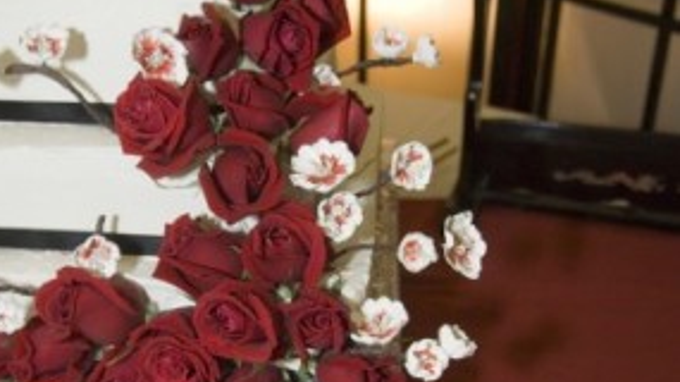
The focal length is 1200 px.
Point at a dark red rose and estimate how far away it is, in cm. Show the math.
Pixel: (91, 306)
Endpoints: (36, 297), (144, 313)
Size in the image = sqrt((144 - 36)^2 + (313 - 297)^2) = 109 px
True size ≈ 5.3 cm
Depth = focal length * true size / size in the image = 1200 * 5.3 / 109 = 58.3 cm
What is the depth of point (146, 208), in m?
0.64
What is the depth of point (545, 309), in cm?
88.3
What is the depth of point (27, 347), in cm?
58.7
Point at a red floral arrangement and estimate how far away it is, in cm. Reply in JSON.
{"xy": [239, 165], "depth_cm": 56.4}
